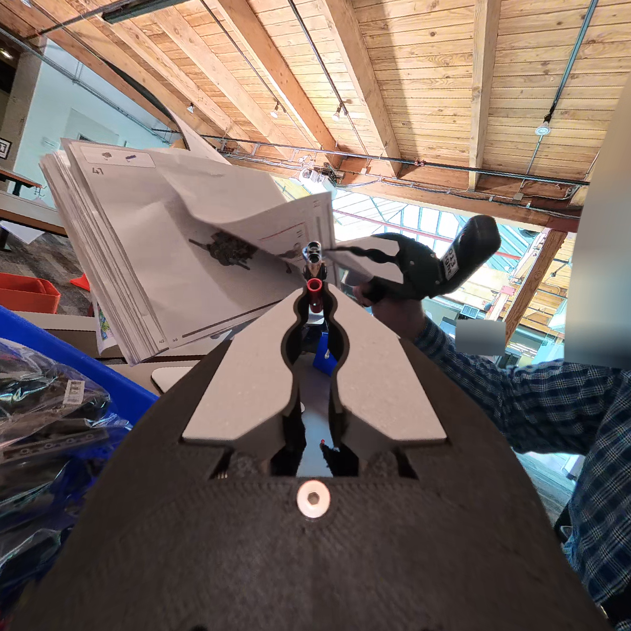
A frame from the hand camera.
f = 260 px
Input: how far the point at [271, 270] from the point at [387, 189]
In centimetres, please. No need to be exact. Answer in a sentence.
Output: Measured point to point, the point at [271, 270] and the point at [387, 189] are 515 centimetres apart.
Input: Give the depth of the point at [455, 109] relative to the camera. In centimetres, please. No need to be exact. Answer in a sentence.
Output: The point at [455, 109] lies at roughly 310 centimetres from the camera.
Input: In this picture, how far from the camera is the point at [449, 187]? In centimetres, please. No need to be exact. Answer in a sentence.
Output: Measured from the camera, the point at [449, 187] is 424 centimetres away.
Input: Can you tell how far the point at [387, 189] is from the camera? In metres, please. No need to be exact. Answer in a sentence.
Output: In camera coordinates, the point at [387, 189] has a depth of 4.76 metres.
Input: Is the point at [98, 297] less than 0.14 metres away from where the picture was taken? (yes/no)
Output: No.
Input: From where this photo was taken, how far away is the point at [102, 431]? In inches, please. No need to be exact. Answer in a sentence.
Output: From where the picture was taken, the point at [102, 431] is about 6 inches away.
